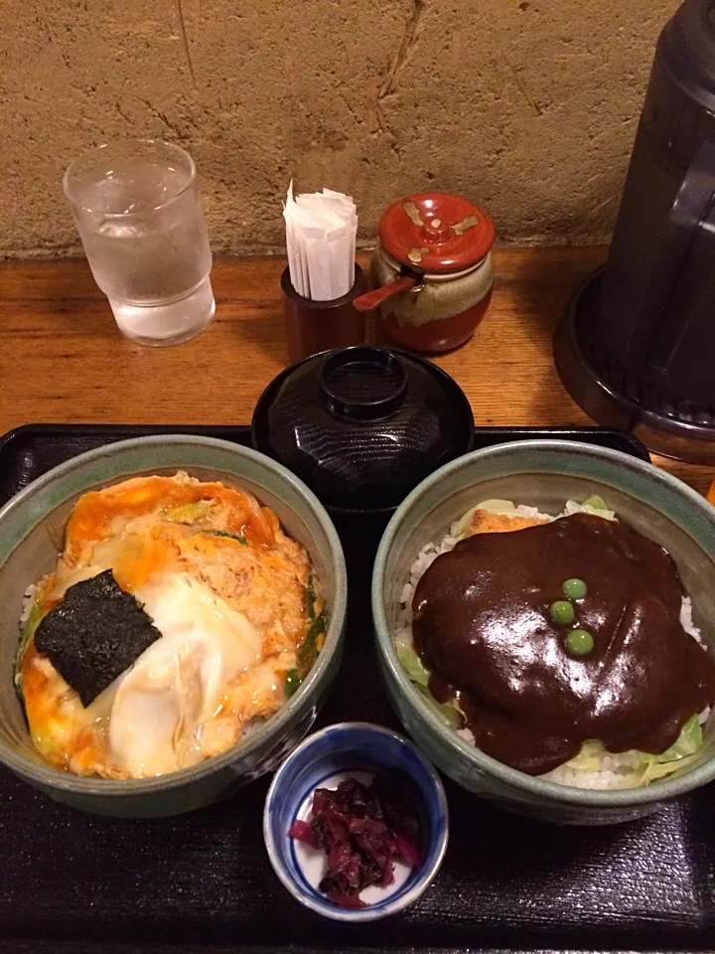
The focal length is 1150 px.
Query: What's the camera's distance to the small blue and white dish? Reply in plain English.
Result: The small blue and white dish sits 459 millimetres from the camera.
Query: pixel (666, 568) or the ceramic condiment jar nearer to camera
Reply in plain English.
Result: The nearer to the camera, of pixel (666, 568) and the ceramic condiment jar, is pixel (666, 568).
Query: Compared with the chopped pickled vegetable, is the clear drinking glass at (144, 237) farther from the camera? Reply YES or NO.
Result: YES.
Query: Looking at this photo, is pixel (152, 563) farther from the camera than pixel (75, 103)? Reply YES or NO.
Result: NO.
